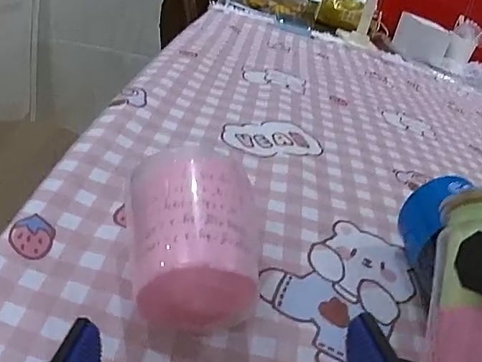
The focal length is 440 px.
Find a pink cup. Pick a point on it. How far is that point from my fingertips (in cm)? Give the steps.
Where the fingertips would meet: at (220, 324), depth ≈ 13.1 cm
Pink cup: at (195, 219), depth ≈ 18.7 cm
Forward = object depth - fingertip depth = 18.7 - 13.1 = 5.6 cm
Right of the fingertips ≈ -1.0 cm
Down from the fingertips ≈ -3.0 cm
Distance = √(forward² + right² + down²) = √(5.6² + (-1.0)² + (-3.0)²) = 6.4 cm
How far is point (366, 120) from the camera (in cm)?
48.0
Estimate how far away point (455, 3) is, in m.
0.946
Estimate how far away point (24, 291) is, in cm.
20.0
